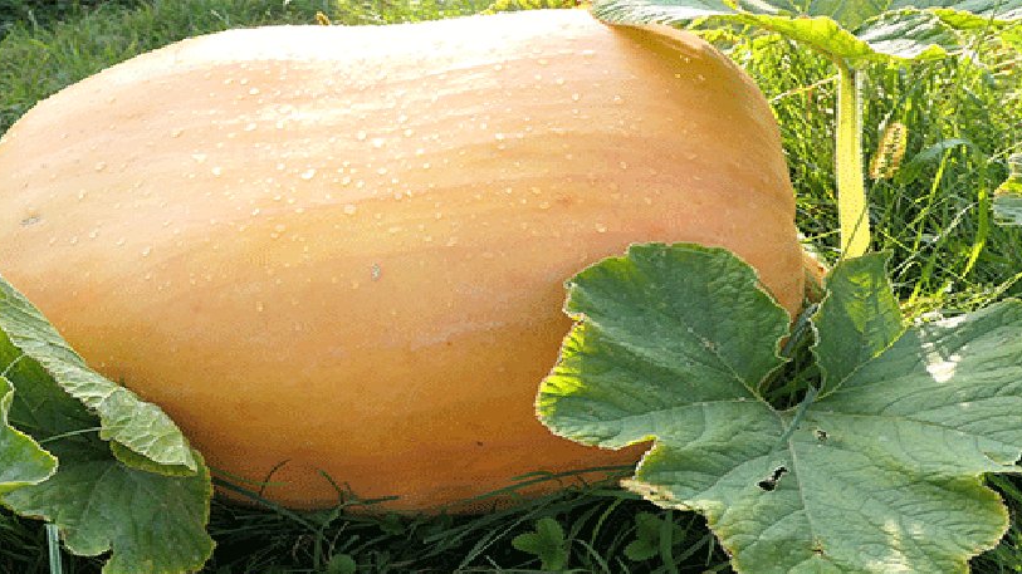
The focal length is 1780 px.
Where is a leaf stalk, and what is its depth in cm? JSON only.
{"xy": [850, 163], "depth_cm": 141.3}
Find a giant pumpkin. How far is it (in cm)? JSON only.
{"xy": [371, 229], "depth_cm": 125.0}
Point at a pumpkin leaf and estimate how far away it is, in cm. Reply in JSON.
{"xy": [89, 382], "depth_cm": 120.3}
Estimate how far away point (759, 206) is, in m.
1.320
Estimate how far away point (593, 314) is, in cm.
121.2
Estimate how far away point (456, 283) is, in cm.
124.4
